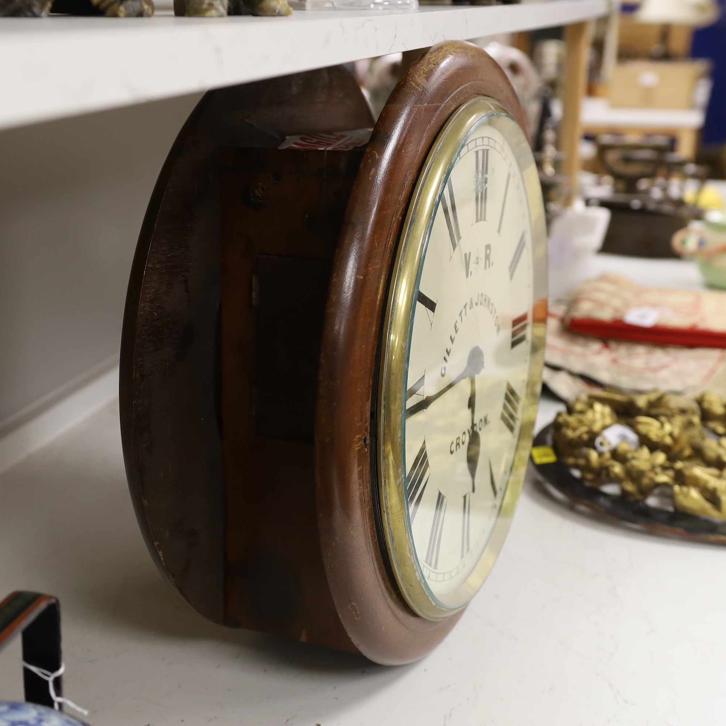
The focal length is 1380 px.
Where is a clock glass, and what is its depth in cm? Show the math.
Position in the image: (462, 358)
Endpoints: (435, 615), (483, 97)
Size in the image = √((483 − 435)² + (615 − 97)²) = 520 px
Real size ≈ 32.0 cm
Distance = focal length × real size ÷ size in the image = 1380 × 32.0 ÷ 520 = 84.9 cm
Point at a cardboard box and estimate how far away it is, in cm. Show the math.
Position in the image: (655, 84)
Endpoints: (607, 89), (708, 72)
Size in the image = √((708 − 607)² + (89 − 72)²) = 102 px
Real size ≈ 30.9 cm
Distance = focal length × real size ÷ size in the image = 1380 × 30.9 ÷ 102 = 418.1 cm
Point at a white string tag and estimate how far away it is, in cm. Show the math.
Position in the image: (52, 687)
Endpoints: (24, 661), (84, 715)
Size in the image = √((84 − 24)² + (715 − 661)²) = 81 px
Real size ≈ 4.1 cm
Distance = focal length × real size ÷ size in the image = 1380 × 4.1 ÷ 81 = 69.9 cm
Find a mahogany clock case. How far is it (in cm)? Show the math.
Position in the image: (242, 359)
Endpoints: (250, 625), (311, 72)
Size in the image = √((311 − 250)² + (625 − 72)²) = 556 px
Real size ≈ 33.8 cm
Distance = focal length × real size ÷ size in the image = 1380 × 33.8 ÷ 556 = 83.9 cm
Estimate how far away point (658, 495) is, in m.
1.092
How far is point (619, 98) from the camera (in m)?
4.250
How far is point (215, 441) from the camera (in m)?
0.876
